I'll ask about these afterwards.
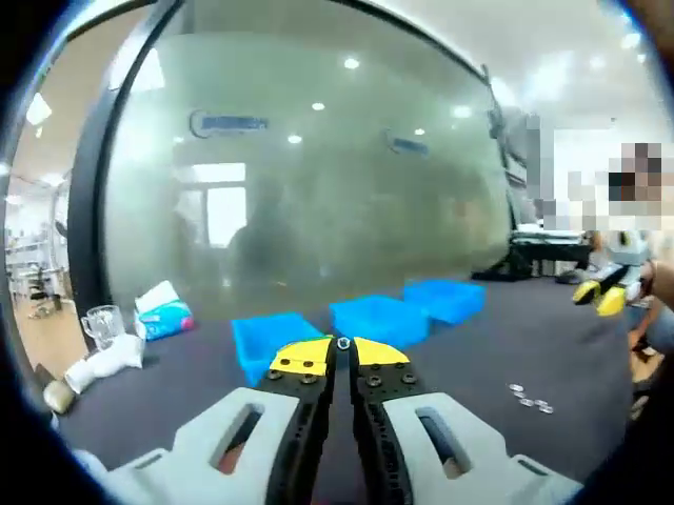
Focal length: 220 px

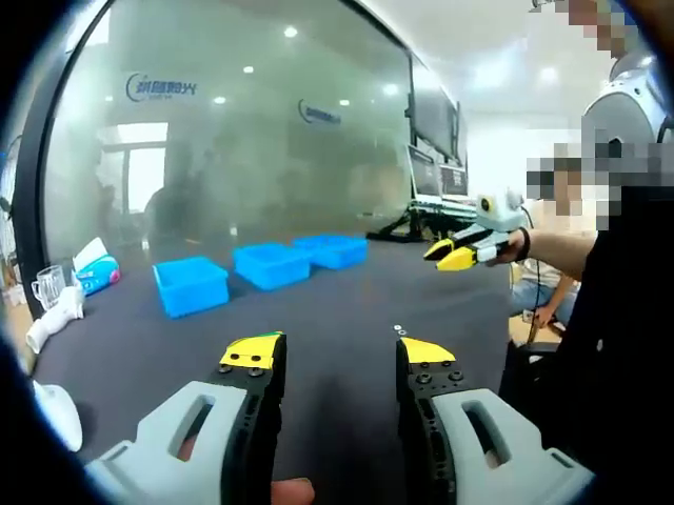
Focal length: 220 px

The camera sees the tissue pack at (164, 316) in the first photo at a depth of 13.2 in.
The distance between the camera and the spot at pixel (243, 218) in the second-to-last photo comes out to 20.6 in.
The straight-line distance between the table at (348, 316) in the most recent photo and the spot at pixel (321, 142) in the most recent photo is 30.0 in.
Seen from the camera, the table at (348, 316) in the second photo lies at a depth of 11.9 in.
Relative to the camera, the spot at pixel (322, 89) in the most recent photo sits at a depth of 31.4 in.
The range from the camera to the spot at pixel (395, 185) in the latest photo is 52.8 in.
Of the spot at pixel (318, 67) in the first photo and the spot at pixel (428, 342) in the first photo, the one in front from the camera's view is the spot at pixel (428, 342) in the first photo.
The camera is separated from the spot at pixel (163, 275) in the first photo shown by 16.6 in.
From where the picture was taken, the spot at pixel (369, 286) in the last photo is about 16.1 in away.
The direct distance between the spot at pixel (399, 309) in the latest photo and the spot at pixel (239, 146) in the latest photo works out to 25.3 in.
